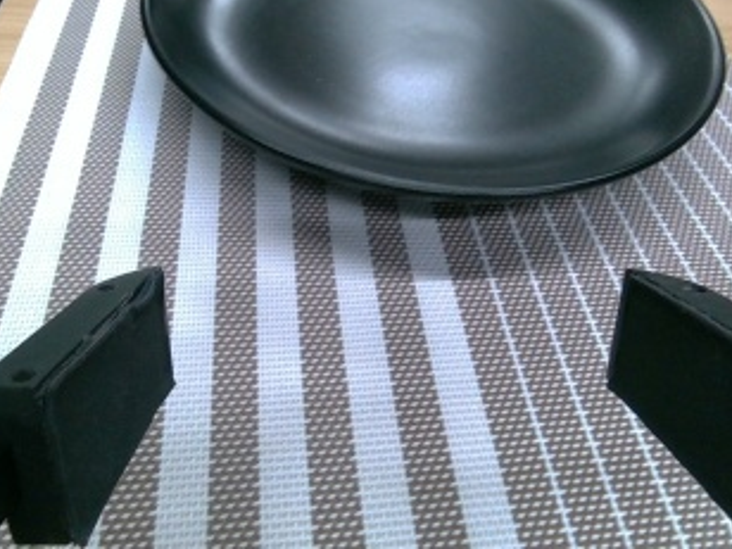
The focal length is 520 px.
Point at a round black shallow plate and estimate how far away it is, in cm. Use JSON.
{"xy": [486, 89], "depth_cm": 20.1}
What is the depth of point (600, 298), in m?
0.151
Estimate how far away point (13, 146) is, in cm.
17.2
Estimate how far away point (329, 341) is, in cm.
13.8
